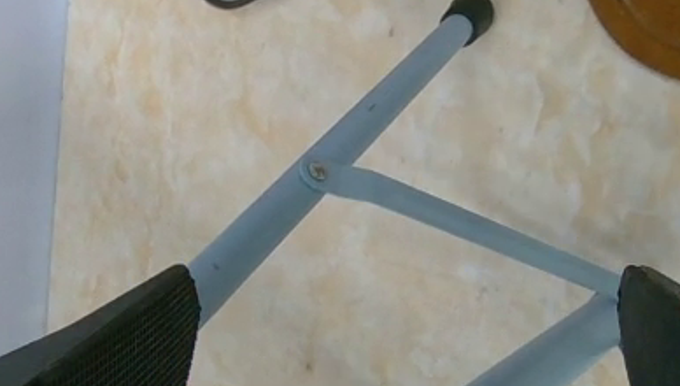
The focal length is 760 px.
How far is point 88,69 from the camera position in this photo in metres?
0.588

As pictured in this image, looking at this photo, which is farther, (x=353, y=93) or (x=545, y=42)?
(x=353, y=93)

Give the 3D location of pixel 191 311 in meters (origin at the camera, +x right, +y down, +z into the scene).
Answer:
(-0.028, 0.023, 0.148)

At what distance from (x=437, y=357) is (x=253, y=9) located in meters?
0.222

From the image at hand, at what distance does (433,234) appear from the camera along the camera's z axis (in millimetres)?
380

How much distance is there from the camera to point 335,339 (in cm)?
45.0

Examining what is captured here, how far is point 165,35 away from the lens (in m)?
0.508

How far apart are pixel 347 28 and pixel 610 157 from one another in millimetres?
156

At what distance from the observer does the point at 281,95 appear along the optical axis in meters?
0.440

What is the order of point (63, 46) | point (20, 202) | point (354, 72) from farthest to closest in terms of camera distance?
point (20, 202), point (63, 46), point (354, 72)

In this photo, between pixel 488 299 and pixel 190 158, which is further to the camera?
pixel 190 158

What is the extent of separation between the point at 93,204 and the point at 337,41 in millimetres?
310

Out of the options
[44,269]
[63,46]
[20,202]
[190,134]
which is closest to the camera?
[190,134]

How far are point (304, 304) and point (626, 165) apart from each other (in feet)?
0.744

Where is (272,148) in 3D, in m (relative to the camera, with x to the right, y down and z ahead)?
(-0.039, -0.027, 0.455)

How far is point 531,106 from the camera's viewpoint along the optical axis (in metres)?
0.327

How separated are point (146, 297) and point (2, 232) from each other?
1.983 ft

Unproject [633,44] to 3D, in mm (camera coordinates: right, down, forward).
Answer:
(112, -57, 280)

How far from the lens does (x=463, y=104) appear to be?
0.352 metres

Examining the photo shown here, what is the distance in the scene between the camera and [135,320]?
0.118m

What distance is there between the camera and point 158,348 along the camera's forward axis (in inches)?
5.03

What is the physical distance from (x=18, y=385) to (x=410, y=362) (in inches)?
13.18

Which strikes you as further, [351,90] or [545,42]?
[351,90]
